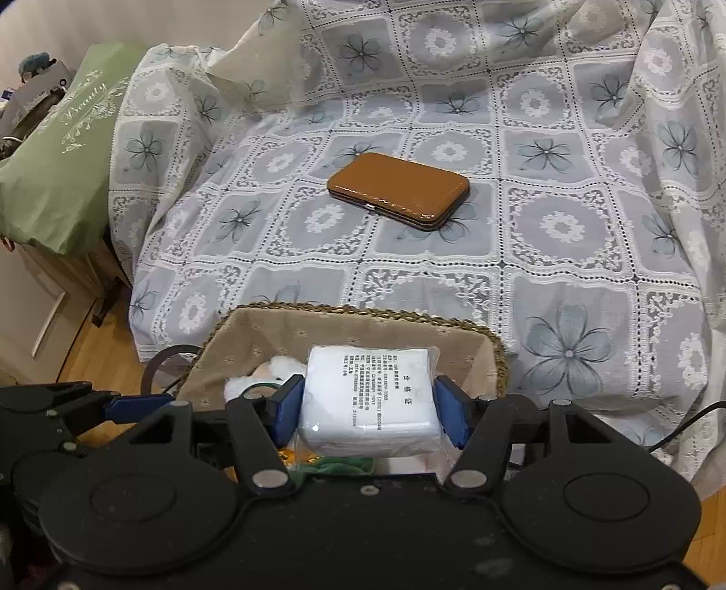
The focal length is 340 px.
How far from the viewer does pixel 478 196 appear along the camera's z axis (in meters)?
0.32

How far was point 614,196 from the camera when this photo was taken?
27.1cm

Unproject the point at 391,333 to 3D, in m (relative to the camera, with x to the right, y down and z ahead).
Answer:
(0.014, 0.025, 0.249)

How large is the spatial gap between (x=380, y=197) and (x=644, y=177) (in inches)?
12.50

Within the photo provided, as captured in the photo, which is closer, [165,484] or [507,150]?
[165,484]

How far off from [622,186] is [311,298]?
346 mm

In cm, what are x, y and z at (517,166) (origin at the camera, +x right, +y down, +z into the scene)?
(16.7, -15.4, 34.5)

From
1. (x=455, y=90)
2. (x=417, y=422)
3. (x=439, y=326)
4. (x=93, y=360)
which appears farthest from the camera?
(x=93, y=360)

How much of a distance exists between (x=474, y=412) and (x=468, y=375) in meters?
0.15

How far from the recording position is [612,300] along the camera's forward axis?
0.716 ft

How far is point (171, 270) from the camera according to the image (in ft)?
1.26

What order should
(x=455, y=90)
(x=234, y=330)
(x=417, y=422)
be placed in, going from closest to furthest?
1. (x=417, y=422)
2. (x=234, y=330)
3. (x=455, y=90)

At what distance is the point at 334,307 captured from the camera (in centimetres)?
26.6

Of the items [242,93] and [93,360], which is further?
[93,360]

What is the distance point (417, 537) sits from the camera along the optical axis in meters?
0.04

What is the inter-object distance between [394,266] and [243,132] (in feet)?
1.55

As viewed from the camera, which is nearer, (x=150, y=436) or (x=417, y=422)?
(x=150, y=436)

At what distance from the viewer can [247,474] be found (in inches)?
2.21

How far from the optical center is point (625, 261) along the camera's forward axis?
229 millimetres

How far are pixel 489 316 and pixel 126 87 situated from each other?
65.3 cm

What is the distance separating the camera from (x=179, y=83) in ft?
1.43

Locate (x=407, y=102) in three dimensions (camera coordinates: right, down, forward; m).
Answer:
(0.056, -0.316, 0.479)

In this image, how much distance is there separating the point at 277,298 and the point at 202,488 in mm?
260
